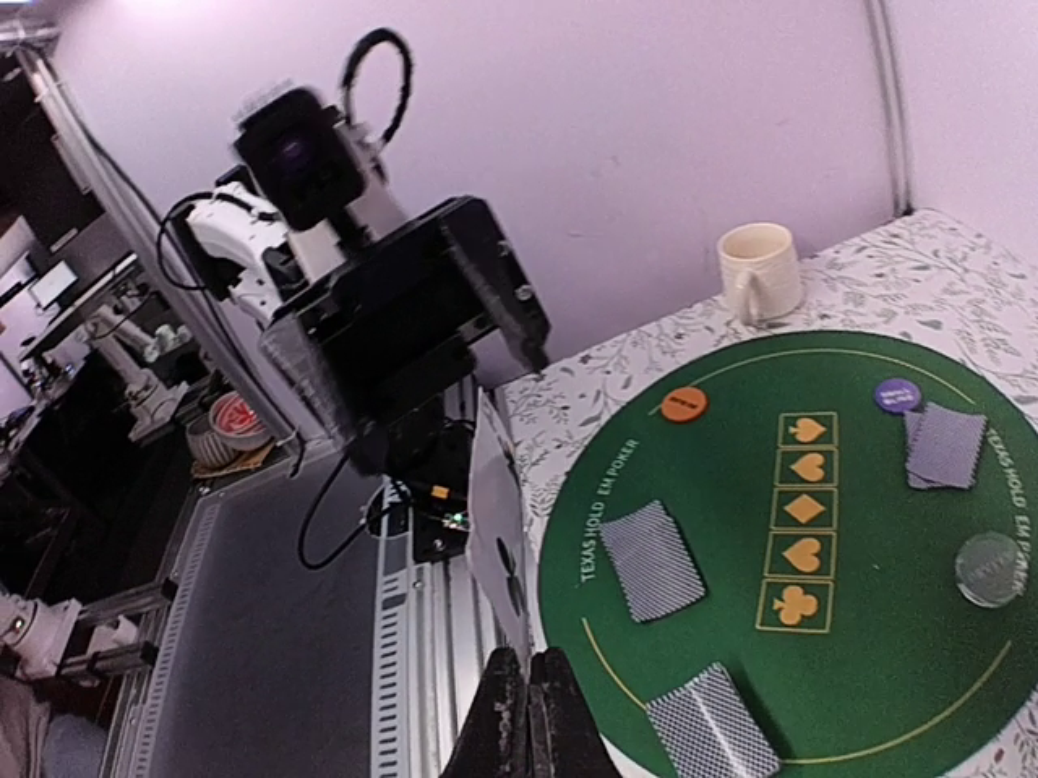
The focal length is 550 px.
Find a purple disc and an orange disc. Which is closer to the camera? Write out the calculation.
Purple disc: at (899, 396), depth ≈ 44.6 cm
Orange disc: at (686, 404), depth ≈ 56.4 cm
Depths: 44.6 < 56.4
Closer: purple disc
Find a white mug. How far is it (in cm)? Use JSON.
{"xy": [748, 284], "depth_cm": 58.0}
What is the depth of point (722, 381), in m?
0.570
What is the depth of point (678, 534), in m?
0.453
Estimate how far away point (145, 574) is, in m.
2.133
